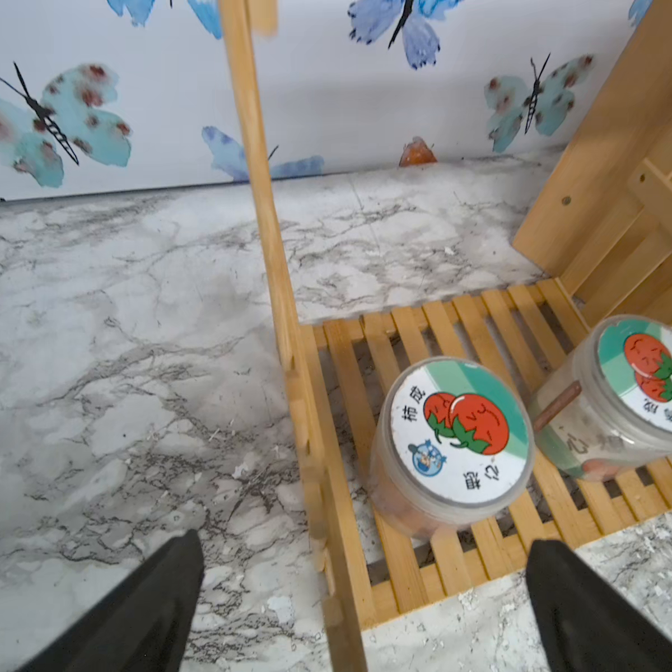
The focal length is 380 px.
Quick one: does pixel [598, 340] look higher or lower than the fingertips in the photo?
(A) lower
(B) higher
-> B
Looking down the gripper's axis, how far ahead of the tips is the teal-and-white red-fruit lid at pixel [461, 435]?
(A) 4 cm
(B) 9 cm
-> B
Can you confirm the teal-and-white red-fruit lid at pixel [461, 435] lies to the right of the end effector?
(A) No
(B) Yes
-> B
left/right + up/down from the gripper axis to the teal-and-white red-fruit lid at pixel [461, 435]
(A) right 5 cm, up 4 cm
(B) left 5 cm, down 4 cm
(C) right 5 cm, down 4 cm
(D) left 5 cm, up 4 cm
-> C
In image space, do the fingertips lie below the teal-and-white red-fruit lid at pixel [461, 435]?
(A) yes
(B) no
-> A
